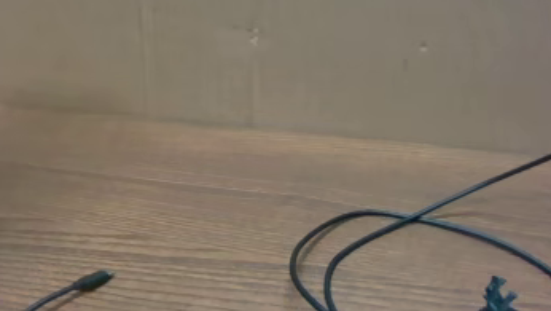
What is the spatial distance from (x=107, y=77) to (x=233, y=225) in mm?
338

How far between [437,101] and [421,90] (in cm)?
2.2

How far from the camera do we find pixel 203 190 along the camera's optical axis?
1.700 ft

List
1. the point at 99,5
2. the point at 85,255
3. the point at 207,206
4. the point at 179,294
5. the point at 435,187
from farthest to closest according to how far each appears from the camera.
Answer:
the point at 99,5
the point at 435,187
the point at 207,206
the point at 85,255
the point at 179,294

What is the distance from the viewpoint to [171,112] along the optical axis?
2.245 feet

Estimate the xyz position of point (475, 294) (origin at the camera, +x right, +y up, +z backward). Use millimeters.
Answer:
(144, -100, -393)

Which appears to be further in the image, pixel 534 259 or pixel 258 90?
pixel 258 90

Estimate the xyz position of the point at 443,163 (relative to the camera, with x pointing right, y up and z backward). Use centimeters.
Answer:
(18.1, -0.8, -58.3)

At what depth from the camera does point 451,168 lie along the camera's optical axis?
572 millimetres

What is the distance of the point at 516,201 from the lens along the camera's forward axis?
513mm

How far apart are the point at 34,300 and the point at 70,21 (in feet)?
1.39

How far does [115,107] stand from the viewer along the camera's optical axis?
2.295 feet

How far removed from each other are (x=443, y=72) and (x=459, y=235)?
0.691 feet

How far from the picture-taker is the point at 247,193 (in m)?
0.51

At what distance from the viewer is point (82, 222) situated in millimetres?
462

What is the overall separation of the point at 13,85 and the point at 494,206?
64.6cm

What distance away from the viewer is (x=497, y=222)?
480mm

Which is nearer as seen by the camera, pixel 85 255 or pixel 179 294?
pixel 179 294

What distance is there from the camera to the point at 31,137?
0.63 meters

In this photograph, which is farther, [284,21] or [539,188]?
[284,21]

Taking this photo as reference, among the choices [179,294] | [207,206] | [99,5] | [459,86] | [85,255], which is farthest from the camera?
[99,5]

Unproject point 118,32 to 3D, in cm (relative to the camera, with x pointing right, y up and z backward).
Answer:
(-20.6, 16.1, -65.6)

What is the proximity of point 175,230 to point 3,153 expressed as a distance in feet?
0.91
